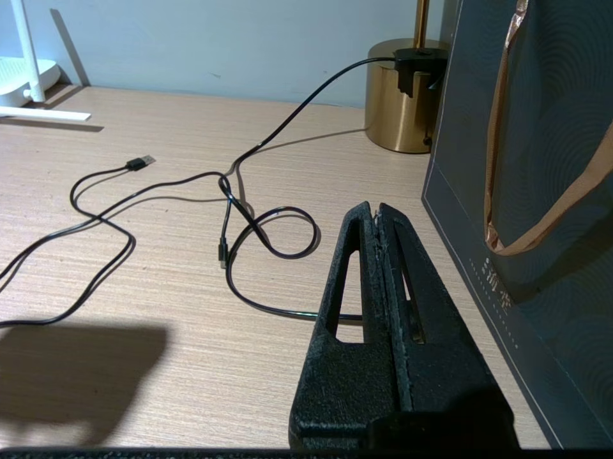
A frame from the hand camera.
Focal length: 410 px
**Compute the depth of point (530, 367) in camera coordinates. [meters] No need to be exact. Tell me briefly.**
Maybe 0.28m.

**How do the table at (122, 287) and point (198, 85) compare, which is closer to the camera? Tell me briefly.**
The nearer one is the table at (122, 287).

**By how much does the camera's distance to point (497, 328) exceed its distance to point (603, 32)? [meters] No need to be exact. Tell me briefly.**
Roughly 0.14m farther from the camera.

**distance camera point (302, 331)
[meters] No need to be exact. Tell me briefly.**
0.33m or so.

